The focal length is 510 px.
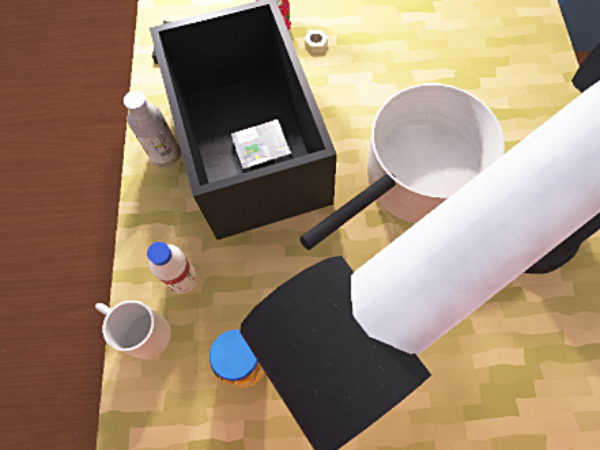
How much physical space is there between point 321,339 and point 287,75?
1.853ft

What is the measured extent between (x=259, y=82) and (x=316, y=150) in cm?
24.4

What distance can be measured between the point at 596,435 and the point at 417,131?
540 millimetres

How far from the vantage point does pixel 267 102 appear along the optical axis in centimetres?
92.6

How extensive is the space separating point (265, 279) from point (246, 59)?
0.39 metres

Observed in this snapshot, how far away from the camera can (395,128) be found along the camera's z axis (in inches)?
34.95

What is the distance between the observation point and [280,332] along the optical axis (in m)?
0.39

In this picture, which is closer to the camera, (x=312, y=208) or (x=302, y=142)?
(x=312, y=208)

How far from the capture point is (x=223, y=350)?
0.68 metres

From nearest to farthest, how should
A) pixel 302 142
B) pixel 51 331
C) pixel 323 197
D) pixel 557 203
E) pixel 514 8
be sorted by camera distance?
1. pixel 557 203
2. pixel 323 197
3. pixel 302 142
4. pixel 514 8
5. pixel 51 331

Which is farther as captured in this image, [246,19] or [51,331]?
[51,331]

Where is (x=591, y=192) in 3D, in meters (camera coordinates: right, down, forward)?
(0.221, -0.025, 0.377)

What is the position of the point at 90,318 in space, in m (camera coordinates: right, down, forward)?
(-0.624, 0.279, 1.565)

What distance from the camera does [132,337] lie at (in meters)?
0.78

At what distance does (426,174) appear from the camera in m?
0.86

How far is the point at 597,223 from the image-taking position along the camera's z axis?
626 mm

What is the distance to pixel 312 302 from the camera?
15.28 inches
